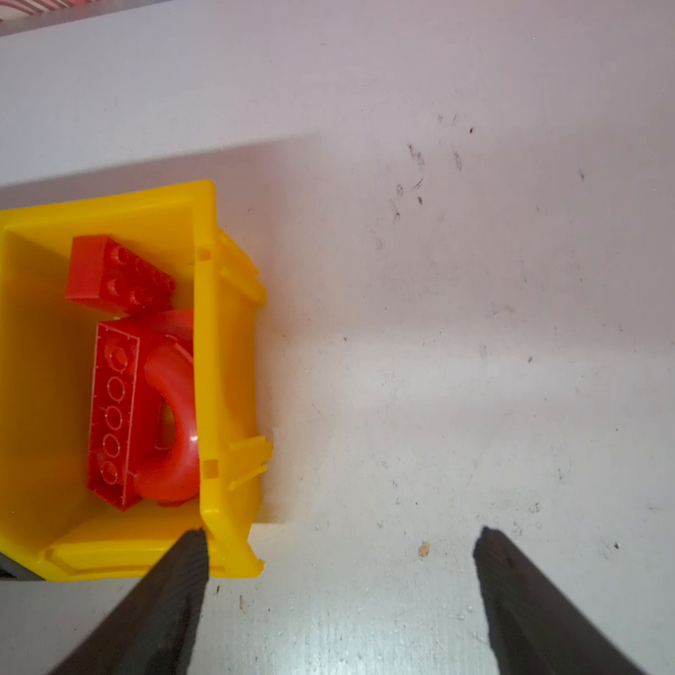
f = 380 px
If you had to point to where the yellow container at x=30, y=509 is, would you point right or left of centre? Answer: Left.
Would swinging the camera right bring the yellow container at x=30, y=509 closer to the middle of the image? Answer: No.
